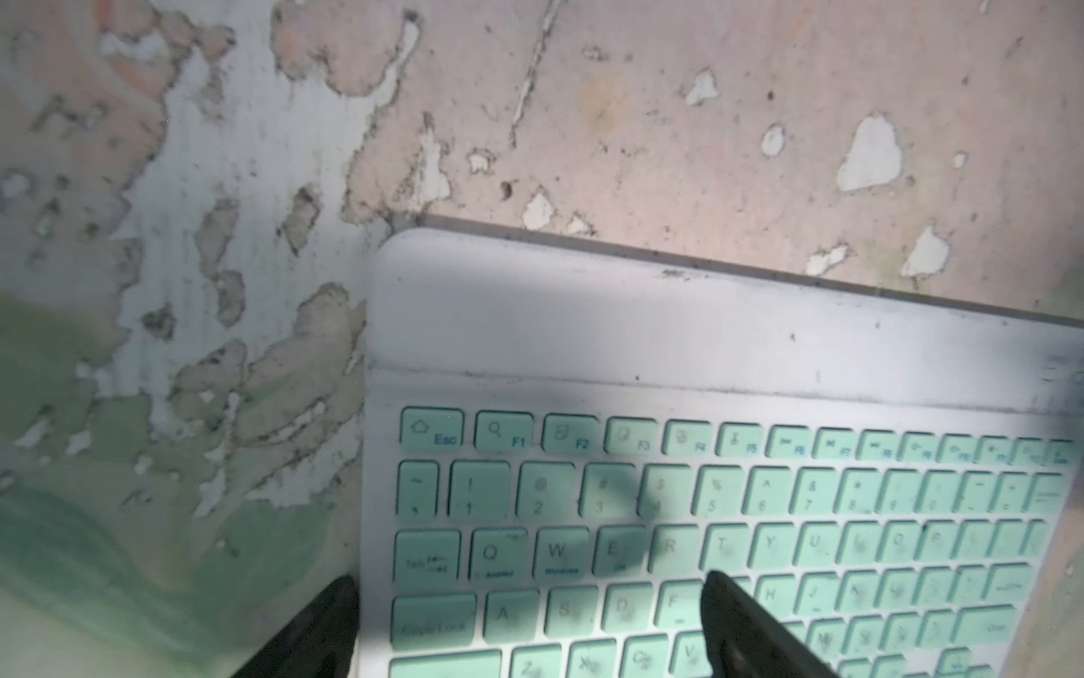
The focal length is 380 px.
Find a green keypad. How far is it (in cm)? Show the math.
Position in the image: (630, 434)
Opposite edges: (605, 435), (657, 437)
Apparent span = sqrt((657 - 605)^2 + (437 - 435)^2) = 52 px
Real span: about 1.4 cm
Distance from the camera = focal length * real span / apparent span = 380 * 1.4 / 52 = 10.2 cm
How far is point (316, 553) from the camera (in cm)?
9.0
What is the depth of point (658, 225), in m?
0.092
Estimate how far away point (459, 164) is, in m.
0.081
